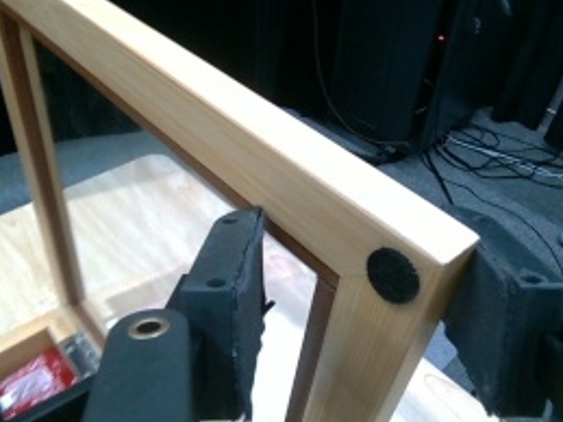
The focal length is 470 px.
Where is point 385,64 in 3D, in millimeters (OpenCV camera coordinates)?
(327, -458, 1456)

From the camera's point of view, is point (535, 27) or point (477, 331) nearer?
point (477, 331)

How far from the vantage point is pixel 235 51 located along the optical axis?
156.0cm

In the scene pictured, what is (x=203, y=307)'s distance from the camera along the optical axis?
0.071 meters

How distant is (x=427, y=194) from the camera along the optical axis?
1.592 m

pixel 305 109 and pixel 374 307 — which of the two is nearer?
pixel 374 307

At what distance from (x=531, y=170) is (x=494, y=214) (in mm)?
343

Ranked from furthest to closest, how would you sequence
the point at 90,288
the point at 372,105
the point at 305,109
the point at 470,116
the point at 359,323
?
the point at 470,116
the point at 305,109
the point at 372,105
the point at 90,288
the point at 359,323

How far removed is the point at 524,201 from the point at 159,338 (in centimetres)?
176.1

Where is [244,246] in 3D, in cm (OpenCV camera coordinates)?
(-0.6, 0.6, 8.4)

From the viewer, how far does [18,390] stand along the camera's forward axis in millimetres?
306

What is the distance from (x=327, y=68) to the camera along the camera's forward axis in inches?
59.39

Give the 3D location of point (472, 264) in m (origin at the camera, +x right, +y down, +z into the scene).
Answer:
(0.033, 0.009, 0.079)

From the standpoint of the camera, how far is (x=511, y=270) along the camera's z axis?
0.070 meters

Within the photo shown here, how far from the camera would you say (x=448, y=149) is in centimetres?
180.2

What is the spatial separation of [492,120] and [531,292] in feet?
7.058

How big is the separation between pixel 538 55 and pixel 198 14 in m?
1.308

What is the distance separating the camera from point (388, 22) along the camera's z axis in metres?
1.365

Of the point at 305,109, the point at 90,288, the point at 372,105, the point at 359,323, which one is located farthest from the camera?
the point at 305,109

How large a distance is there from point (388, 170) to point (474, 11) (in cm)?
58.9

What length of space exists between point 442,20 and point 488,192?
0.614 m

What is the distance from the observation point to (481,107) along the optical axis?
197.5 centimetres

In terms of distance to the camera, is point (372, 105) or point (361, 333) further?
point (372, 105)
